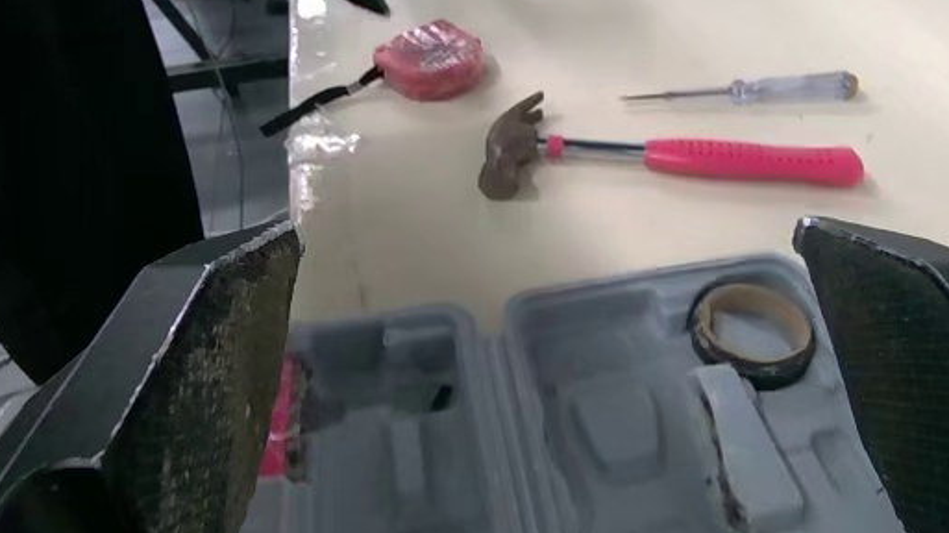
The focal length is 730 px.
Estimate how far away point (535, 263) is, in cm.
31.4
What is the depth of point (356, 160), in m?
0.388
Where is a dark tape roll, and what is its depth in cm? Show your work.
Location: (735, 297)
Opposite edges: (694, 303), (809, 362)
Size in pixels = √((809 - 694)² + (362 - 303)²) = 129 px
True size ≈ 4.4 cm
Depth = focal length · true size / size in pixels = 730 · 4.4 / 129 = 24.9 cm
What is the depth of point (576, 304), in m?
0.276
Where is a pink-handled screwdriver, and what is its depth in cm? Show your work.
Location: (835, 167)
Opposite edges: (540, 150), (863, 168)
Size in pixels = √((863 - 540)² + (168 - 150)²) = 324 px
True size ≈ 15.0 cm
Depth = focal length · true size / size in pixels = 730 · 15.0 / 324 = 33.8 cm
